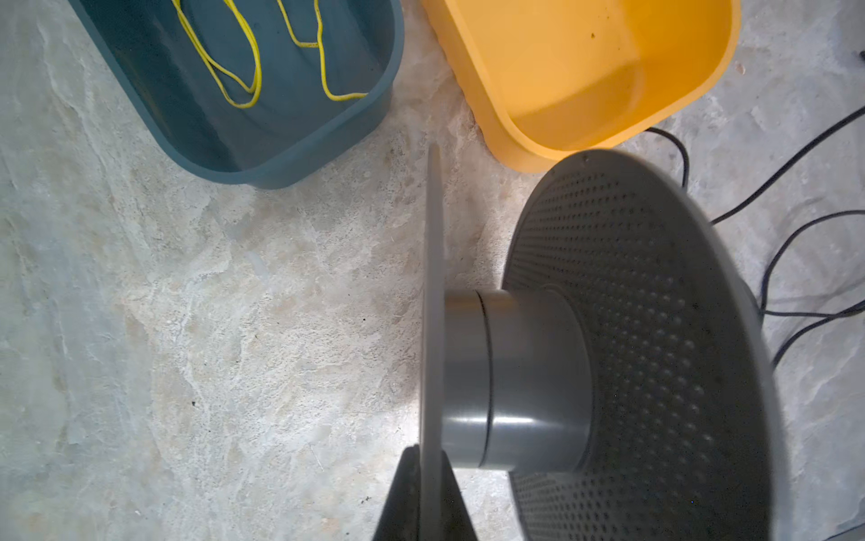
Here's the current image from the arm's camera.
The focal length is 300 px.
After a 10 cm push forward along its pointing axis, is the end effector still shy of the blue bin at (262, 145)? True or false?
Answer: true
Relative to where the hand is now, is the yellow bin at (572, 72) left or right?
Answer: To line up with the yellow bin at (572, 72), the gripper must shift right.
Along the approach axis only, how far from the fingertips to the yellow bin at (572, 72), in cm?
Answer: To be level with the yellow bin at (572, 72), the gripper must still advance 22.8 cm.
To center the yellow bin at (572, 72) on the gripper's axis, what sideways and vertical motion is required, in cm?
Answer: To line the gripper up with the yellow bin at (572, 72) in its own frame, it should move 12.9 cm to the right and 12.4 cm up.
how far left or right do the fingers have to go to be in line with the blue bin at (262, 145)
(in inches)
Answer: The left-right offset of the blue bin at (262, 145) with respect to the end effector is 4.7 in to the left.
